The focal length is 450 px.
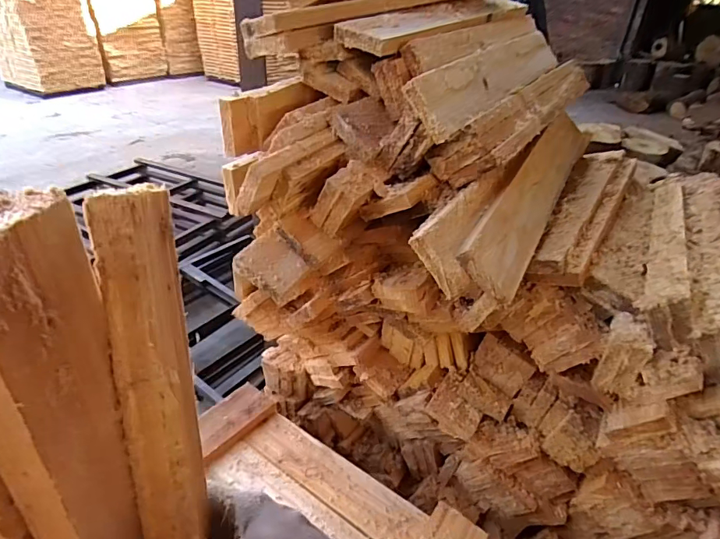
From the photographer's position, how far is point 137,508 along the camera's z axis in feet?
0.82

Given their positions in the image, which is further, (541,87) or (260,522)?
(541,87)

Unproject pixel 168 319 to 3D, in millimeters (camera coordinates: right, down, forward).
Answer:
(-115, 30, 270)

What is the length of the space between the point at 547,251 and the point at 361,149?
25.3 cm

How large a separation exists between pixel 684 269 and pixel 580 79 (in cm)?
45.1

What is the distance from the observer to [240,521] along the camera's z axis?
32.4 centimetres

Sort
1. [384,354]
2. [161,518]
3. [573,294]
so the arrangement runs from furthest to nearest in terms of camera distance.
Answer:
[384,354] > [573,294] > [161,518]

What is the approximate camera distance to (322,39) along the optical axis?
56.2 cm

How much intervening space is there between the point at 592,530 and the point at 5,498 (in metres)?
0.74

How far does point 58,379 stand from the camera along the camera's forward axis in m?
0.19

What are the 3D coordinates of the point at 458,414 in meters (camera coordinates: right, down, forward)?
(0.138, 0.204, 0.631)

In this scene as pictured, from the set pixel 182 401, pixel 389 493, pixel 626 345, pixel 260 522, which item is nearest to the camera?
pixel 182 401

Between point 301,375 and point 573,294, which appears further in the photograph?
point 301,375

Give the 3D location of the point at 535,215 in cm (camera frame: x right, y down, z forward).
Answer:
(22.0, -6.8, 56.2)

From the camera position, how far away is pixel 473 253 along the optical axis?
45.1 centimetres

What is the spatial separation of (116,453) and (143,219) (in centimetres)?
12.5

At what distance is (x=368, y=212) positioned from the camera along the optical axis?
549 mm

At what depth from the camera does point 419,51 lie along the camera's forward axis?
53.9 centimetres

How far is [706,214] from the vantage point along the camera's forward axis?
0.69m

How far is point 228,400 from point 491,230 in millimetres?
529

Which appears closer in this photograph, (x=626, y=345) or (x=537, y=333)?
(x=626, y=345)

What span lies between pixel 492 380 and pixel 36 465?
589mm

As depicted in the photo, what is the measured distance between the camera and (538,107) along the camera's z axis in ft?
2.11
